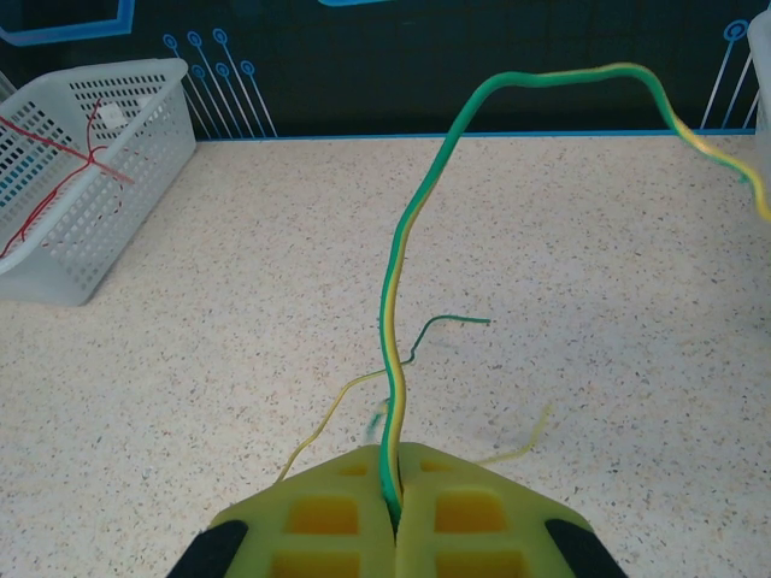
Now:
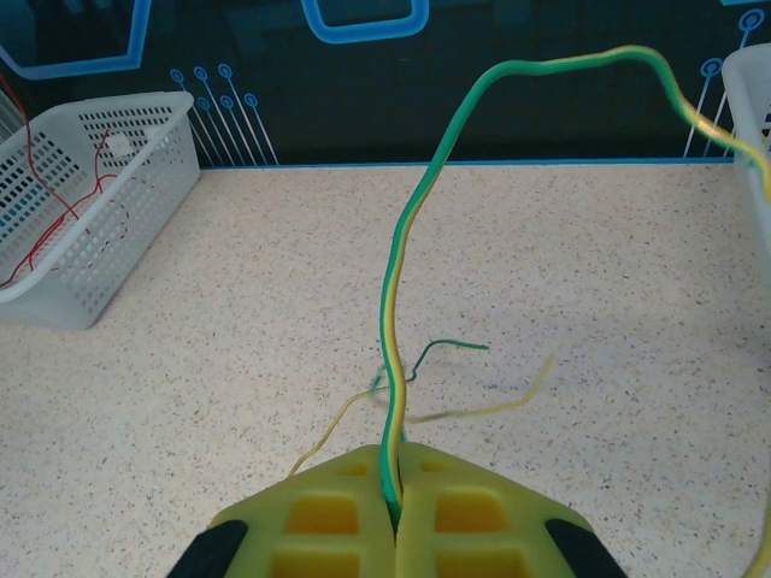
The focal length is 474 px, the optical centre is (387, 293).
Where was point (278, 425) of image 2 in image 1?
[276, 405]
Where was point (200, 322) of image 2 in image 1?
[196, 298]
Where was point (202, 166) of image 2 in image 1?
[198, 138]
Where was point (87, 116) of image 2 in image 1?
[78, 84]
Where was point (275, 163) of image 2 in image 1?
[273, 134]
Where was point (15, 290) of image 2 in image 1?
[3, 265]
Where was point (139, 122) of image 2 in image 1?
[131, 91]
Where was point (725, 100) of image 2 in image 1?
[750, 63]
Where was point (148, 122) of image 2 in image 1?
[141, 91]
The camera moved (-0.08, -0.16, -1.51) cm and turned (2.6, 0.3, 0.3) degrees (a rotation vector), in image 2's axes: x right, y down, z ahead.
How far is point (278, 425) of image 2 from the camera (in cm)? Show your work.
Same point in image 1: (276, 405)
Lens distortion: small
Corrected for the turn = (276, 405) rotated by (-2.6, -0.3, -0.3) degrees = (273, 429)
Parallax in x = 273 - 278 = -5 px, too small to triangulate
Estimated depth ~ 38.7 cm
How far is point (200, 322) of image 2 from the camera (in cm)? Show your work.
Same point in image 1: (196, 298)
Lens distortion: small
Corrected for the turn = (196, 298) rotated by (-2.6, -0.3, -0.3) degrees = (193, 321)
Parallax in x = 193 - 200 = -7 px, too small to triangulate
Estimated depth ~ 48.0 cm
